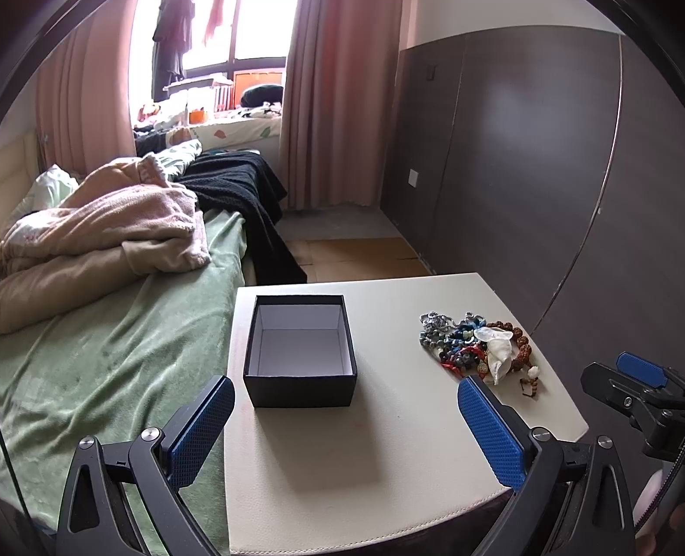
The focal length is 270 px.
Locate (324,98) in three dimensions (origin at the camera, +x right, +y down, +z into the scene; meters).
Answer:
(-0.102, -1.016, 1.264)

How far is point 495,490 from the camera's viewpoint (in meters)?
0.164

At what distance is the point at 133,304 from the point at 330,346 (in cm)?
31.5

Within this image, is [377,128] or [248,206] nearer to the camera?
[248,206]

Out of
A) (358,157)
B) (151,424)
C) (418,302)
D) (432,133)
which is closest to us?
(151,424)

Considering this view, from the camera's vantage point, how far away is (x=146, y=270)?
367 millimetres

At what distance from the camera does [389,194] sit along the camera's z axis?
165.9 cm

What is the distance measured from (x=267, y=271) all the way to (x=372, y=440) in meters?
0.690

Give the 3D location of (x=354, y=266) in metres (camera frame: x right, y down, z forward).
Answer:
(0.057, -0.053, 1.241)

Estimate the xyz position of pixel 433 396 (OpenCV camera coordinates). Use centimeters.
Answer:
(10.1, 13.0, 26.4)

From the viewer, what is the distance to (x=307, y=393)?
0.227 metres

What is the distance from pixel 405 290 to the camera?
416 mm

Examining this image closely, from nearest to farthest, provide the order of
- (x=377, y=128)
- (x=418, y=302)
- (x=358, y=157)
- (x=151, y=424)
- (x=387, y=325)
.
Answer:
1. (x=151, y=424)
2. (x=387, y=325)
3. (x=418, y=302)
4. (x=377, y=128)
5. (x=358, y=157)

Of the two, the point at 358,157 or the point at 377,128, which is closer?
the point at 377,128

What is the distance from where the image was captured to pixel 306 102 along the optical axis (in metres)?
1.239

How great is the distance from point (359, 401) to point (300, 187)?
146.8 cm

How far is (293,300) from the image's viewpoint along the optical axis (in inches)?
11.91

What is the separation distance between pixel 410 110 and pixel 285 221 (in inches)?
38.77

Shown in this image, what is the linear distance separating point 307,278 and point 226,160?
0.631 meters

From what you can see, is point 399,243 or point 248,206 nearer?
point 248,206

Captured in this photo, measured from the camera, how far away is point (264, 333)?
0.318 meters

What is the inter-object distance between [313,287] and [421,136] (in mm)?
1170

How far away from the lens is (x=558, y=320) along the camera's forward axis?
552 mm
